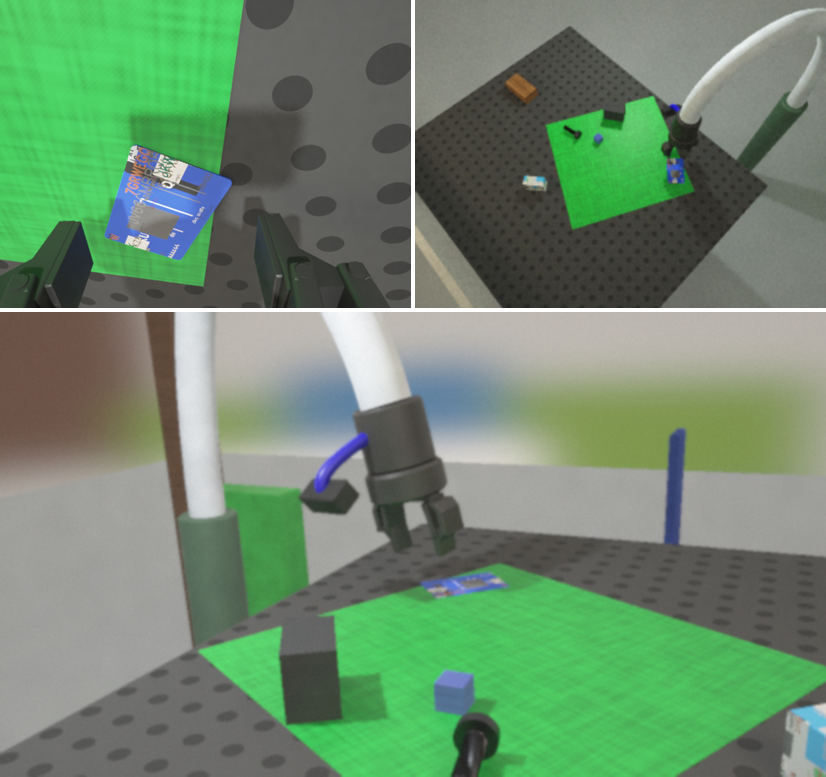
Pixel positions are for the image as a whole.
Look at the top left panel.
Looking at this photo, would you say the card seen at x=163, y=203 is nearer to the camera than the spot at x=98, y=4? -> no
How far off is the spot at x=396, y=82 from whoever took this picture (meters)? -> 0.111
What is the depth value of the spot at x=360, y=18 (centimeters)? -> 9.9
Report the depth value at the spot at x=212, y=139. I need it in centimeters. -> 13.6
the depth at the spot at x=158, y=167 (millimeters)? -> 150
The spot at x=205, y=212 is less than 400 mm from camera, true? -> yes
